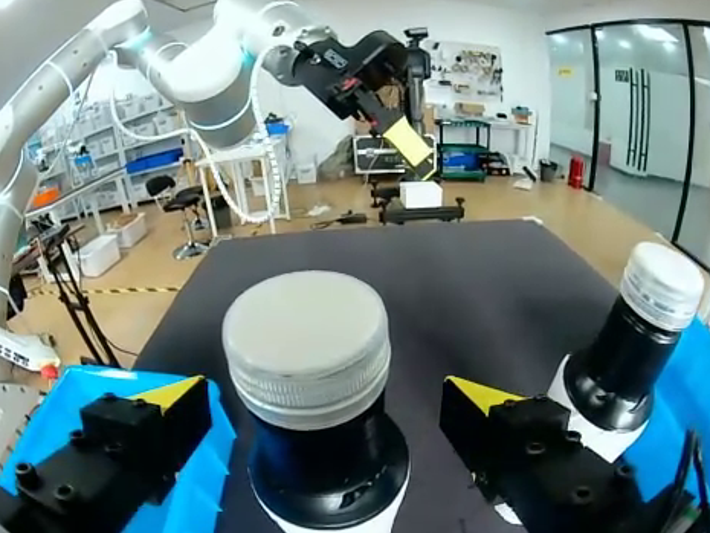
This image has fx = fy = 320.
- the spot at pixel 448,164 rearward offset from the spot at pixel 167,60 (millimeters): 3305
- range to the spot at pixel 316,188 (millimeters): 3595
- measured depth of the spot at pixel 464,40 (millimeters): 3374
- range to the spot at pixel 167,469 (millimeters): 69
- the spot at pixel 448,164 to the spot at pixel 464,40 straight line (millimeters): 1849
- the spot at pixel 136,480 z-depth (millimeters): 52
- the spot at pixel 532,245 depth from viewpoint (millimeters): 533
